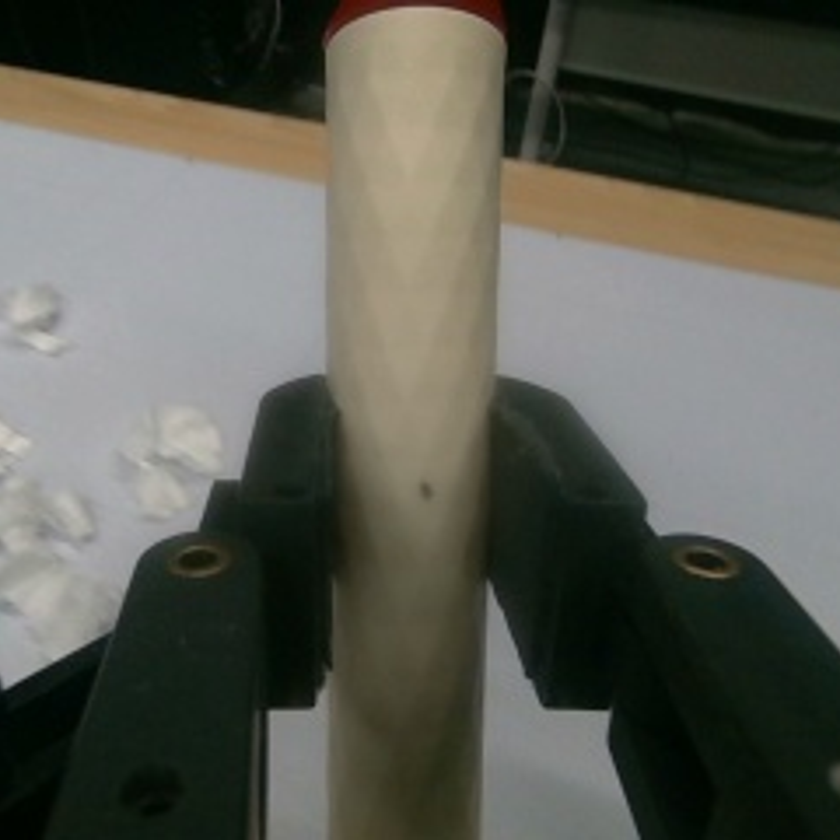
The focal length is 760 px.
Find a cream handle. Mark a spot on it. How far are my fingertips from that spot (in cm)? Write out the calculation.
Where the fingertips would meet: pixel (405, 464), depth ≈ 11.2 cm
Cream handle: pixel (411, 351), depth ≈ 9.0 cm
Ahead = object depth - fingertip depth = 9.0 - 11.2 = -2.2 cm
Right of the fingertips ≈ -0.1 cm
Down from the fingertips ≈ -1.5 cm
Straight-line distance = √(ahead² + right² + down²) = √((-2.2)² + (-0.1)² + (-1.5)²) = 2.7 cm
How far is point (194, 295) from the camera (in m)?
0.332
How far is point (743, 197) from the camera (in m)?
1.622
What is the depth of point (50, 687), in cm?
6.9
